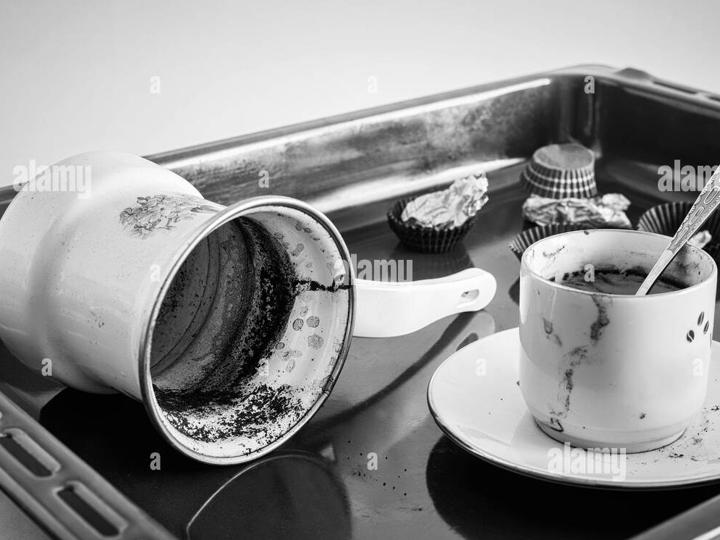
- the crumpled foil wrapper seen at (579, 211) len: 4.2 cm
- deeper of the paper cupcake liner seen at (676, 216) and the white enamel coffee pot: the paper cupcake liner
- more distant of the crumpled foil wrapper seen at (579, 211) / the white saucer: the crumpled foil wrapper
